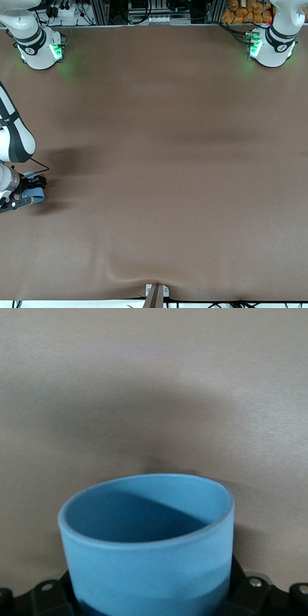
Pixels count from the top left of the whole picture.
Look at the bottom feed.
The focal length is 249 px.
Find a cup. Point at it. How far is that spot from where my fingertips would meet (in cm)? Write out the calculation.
Where the fingertips would meet: at (159, 553), depth ≈ 16.4 cm
Cup: at (148, 561), depth ≈ 8.2 cm
Ahead = object depth − fingertip depth = 8.2 − 16.4 = -8.2 cm
Right of the fingertips ≈ 0.2 cm
Down from the fingertips ≈ -2.7 cm
Straight-line distance = √(ahead² + right² + down²) = √((-8.2)² + 0.2² + (-2.7)²) = 8.6 cm
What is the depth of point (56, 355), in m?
0.142
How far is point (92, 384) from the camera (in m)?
0.143
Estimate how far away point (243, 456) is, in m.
0.143
